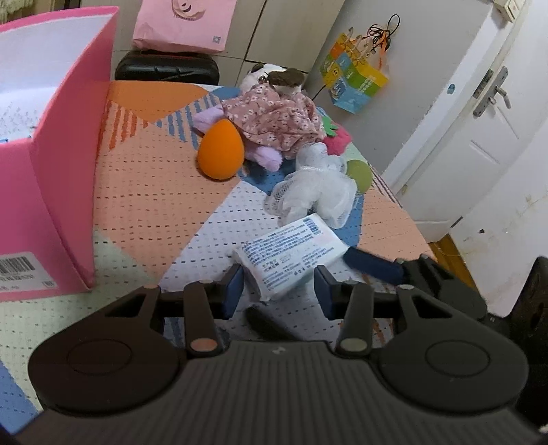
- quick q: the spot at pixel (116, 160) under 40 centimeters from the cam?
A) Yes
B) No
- A) Yes
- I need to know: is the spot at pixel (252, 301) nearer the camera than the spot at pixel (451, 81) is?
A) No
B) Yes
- B) Yes
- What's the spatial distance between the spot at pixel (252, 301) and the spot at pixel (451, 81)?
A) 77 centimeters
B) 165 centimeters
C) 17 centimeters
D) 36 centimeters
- A) 77 centimeters
